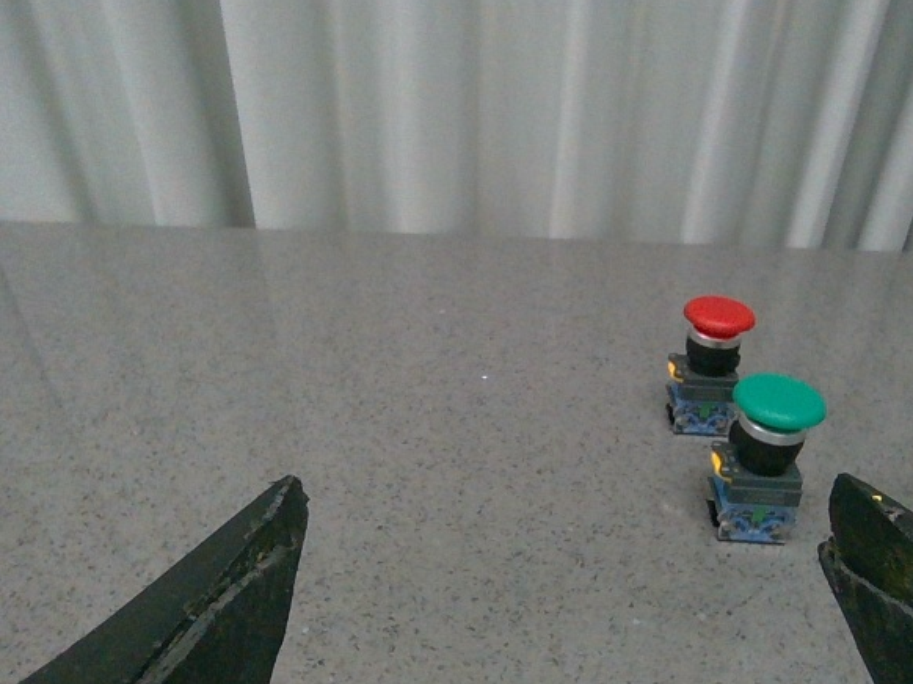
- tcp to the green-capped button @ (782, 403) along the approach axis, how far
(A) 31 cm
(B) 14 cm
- B
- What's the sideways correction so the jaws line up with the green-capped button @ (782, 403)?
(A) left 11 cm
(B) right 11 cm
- B
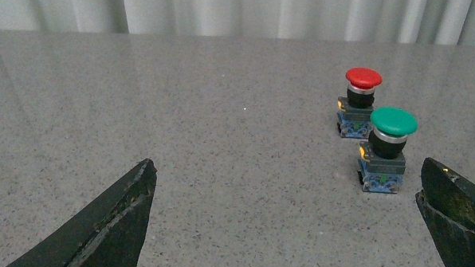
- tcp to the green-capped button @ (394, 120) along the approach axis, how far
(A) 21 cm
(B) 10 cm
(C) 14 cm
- C
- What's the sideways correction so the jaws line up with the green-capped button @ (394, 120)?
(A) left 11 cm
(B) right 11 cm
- B
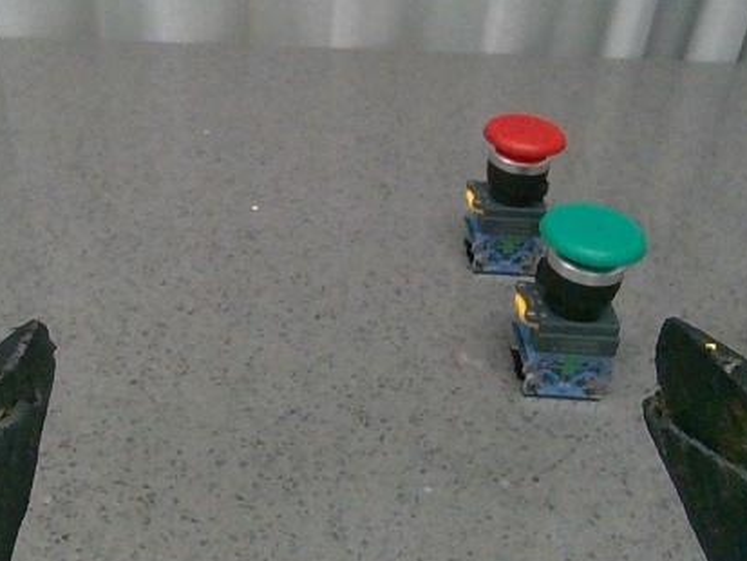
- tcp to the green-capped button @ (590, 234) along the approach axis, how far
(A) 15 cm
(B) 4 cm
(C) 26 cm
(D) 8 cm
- A
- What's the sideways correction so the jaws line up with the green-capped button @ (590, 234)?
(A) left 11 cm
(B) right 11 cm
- B
